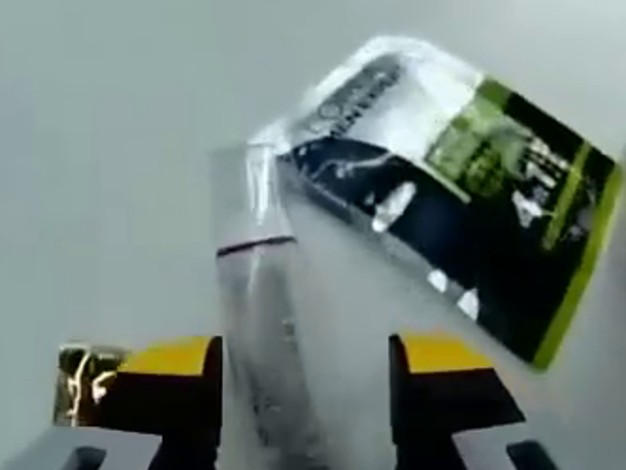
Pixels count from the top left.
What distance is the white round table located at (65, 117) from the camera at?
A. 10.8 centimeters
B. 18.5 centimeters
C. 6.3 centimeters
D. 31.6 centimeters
B

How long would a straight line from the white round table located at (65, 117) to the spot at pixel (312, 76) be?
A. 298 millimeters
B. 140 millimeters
B

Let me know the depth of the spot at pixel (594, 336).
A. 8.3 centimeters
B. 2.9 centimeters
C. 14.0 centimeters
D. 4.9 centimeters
C

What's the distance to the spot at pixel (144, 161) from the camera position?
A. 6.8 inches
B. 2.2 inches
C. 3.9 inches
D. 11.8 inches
A

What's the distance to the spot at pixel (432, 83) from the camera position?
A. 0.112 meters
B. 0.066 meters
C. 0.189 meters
C

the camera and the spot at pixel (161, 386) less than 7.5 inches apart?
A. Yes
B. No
A

